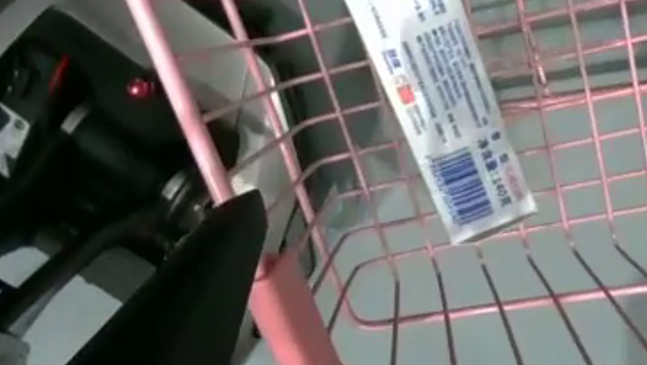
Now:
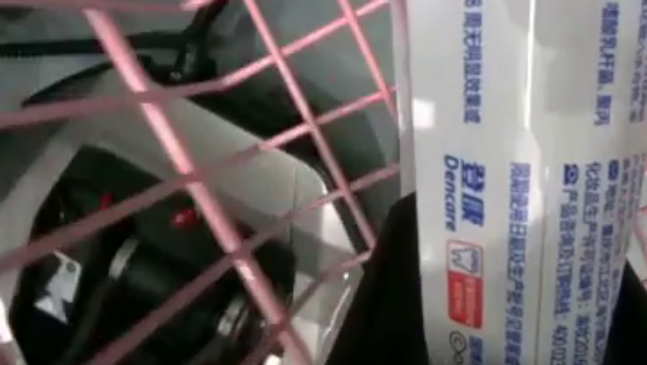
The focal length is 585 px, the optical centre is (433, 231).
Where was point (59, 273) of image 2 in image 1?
[6, 129]
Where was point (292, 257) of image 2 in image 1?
[237, 136]
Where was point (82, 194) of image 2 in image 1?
[40, 56]
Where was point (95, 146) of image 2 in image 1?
[59, 11]
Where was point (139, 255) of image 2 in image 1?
[92, 121]
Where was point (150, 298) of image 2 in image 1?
[98, 164]
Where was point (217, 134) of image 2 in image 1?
[180, 17]
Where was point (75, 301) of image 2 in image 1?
[19, 157]
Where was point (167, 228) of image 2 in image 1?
[124, 95]
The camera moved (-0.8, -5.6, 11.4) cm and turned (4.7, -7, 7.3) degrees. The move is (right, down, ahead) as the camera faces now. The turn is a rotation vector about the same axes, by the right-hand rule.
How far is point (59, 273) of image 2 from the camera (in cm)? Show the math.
Same point in image 1: (6, 129)
Lens distortion: small
Without the rotation = (6, 129) rotated by (-4.7, 7, -7.3) degrees = (104, 230)
Parallax in x = 104 − 59 = 45 px
Pixels from centre = 104 − 433 = -329 px
Depth = (focal length × move right − pixels from centre × move ahead) ÷ parallax = (585 × (-0.8) − (-329) × 11.4) ÷ 45 = (-468 − (-3750.6)) ÷ 45 = 3282.6 ÷ 45 = 72.9 cm
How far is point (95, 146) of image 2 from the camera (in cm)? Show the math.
Same point in image 1: (59, 11)
Lens distortion: small
Without the rotation = (59, 11) rotated by (-4.7, 7, -7.3) degrees = (141, 117)
Parallax in x = 141 − 95 = 46 px
Pixels from centre = 141 − 433 = -292 px
Depth = (focal length × move right − pixels from centre × move ahead) ÷ parallax = (585 × (-0.8) − (-292) × 11.4) ÷ 46 = (-468 − (-3328.8)) ÷ 46 = 2860.8 ÷ 46 = 62.2 cm
